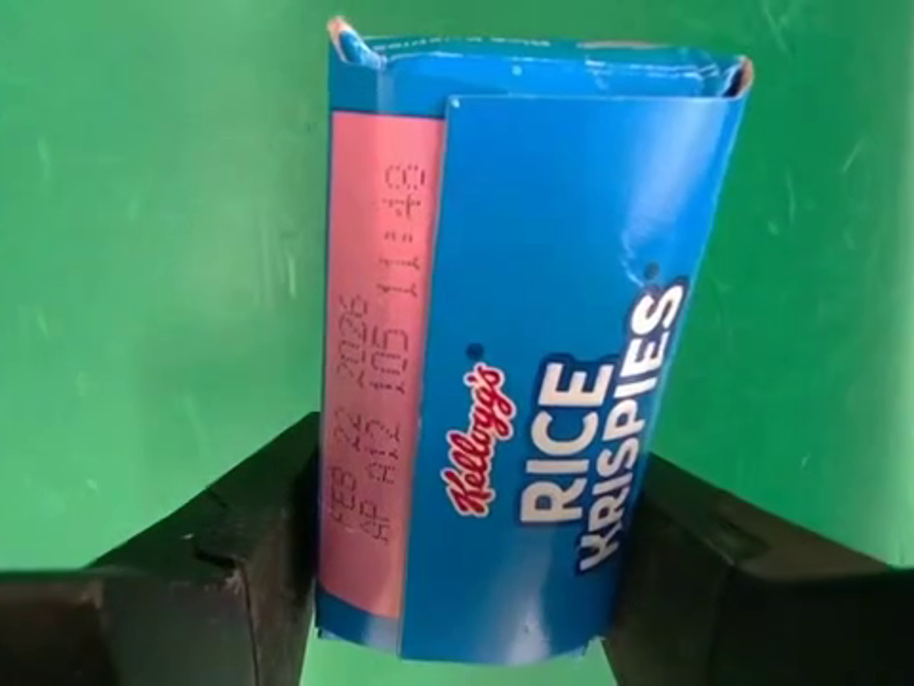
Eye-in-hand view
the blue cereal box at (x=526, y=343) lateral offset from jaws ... Right 3 millimeters
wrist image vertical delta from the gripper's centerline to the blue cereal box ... Up 32 millimeters
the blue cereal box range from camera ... 65 millimeters
